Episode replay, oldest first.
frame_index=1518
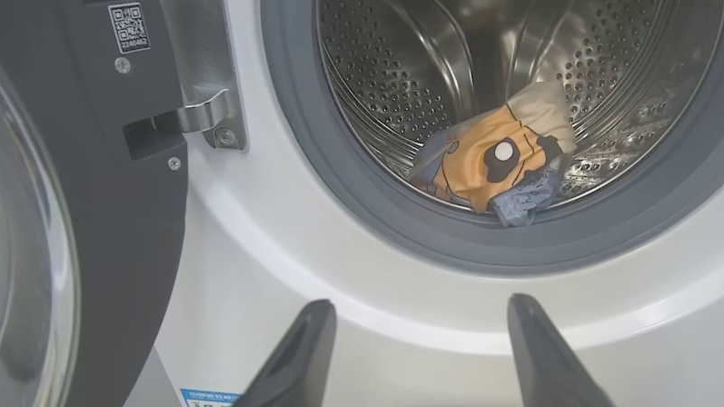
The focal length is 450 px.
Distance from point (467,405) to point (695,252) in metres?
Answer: about 0.239 metres
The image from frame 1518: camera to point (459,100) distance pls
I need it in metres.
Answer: about 0.551 metres
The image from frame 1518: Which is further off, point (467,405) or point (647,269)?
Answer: point (467,405)
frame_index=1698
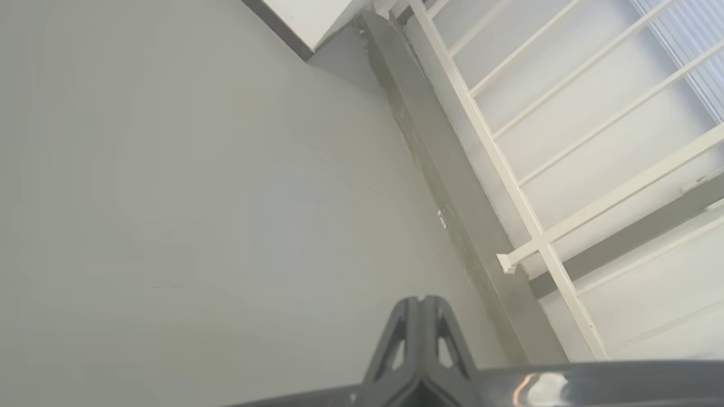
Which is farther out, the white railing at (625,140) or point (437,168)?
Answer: point (437,168)
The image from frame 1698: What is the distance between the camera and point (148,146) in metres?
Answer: about 0.777 metres
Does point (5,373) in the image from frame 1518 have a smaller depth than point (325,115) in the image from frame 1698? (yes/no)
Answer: yes
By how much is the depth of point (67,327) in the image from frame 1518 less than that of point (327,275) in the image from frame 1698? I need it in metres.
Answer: 0.702 metres
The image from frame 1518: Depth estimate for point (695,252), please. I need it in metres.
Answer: about 0.292 metres
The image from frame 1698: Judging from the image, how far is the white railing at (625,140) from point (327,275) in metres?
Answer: about 0.738 metres
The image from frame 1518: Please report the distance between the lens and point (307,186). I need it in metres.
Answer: about 0.311 metres
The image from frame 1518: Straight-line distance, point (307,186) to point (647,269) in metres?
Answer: about 0.265 metres
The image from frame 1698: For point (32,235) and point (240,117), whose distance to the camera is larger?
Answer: point (240,117)
